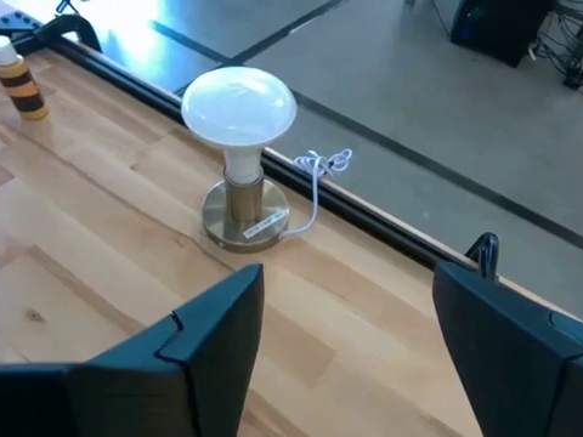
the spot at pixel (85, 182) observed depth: 48 cm
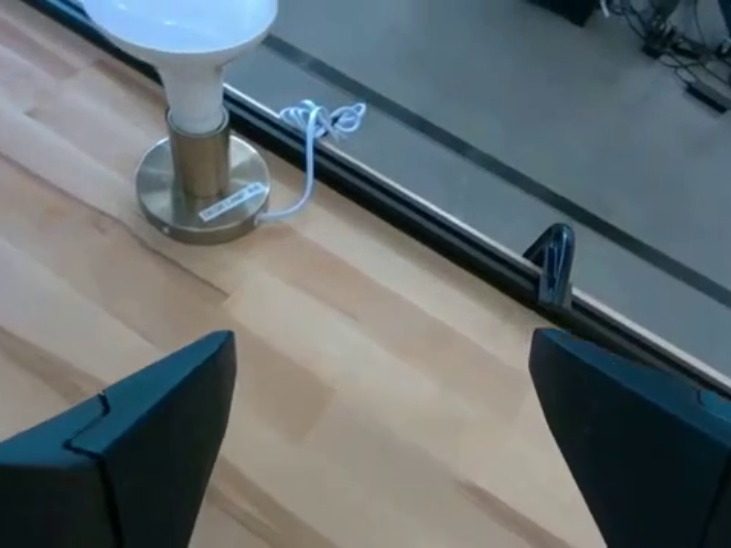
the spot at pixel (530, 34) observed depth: 221 cm
